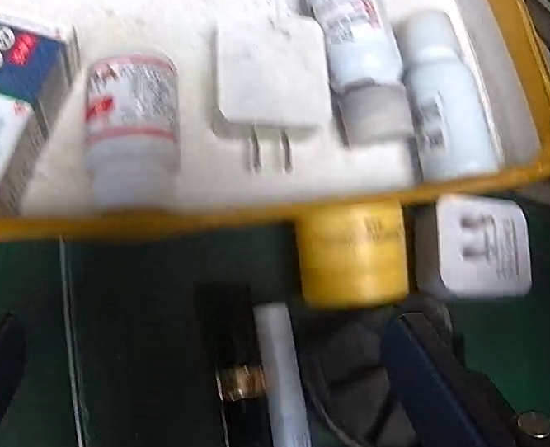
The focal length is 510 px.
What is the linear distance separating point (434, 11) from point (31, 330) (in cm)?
21.9

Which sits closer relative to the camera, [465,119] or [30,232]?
[30,232]

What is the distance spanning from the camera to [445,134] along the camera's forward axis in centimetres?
19.6

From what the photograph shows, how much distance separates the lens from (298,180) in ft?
0.66

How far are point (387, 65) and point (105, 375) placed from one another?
16.3 centimetres

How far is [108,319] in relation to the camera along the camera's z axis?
177mm

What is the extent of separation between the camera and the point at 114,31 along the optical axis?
20.3 centimetres

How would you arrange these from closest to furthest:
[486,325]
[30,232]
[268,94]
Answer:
[30,232], [268,94], [486,325]

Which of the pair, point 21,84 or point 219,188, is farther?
point 219,188

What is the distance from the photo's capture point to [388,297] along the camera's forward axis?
0.17 m

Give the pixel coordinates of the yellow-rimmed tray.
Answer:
[213, 223]

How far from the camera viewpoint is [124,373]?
6.82 inches

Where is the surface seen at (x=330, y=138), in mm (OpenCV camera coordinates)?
(23, -35, 208)

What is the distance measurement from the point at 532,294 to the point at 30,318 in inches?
8.86

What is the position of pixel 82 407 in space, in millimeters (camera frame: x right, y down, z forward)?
(-68, 68, 166)

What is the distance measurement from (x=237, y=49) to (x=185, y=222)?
0.262ft

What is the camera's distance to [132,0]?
0.683 feet

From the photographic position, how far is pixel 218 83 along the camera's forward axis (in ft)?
0.60
